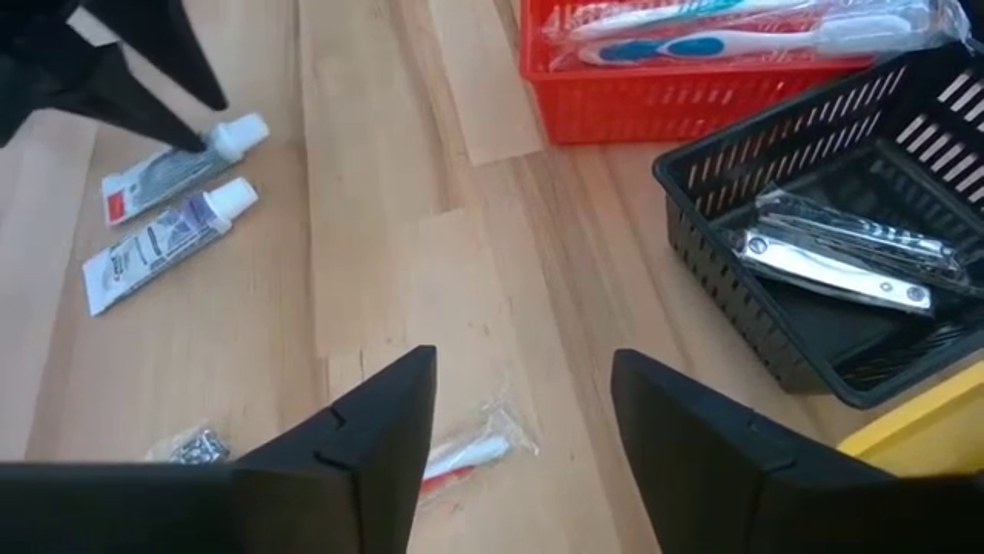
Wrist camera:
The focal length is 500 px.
The white-capped tube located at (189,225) and the yellow slotted bin located at (934,451) differ in distance from the gripper's fingertips, and the farther object is the white-capped tube.
The way the yellow slotted bin located at (934,451) must go, vertically in the frame, to land at the white cap located at (234,197) is up.
To line up with the gripper, the white cap located at (234,197) should be shifted sideways, as seen in the image, to the right.
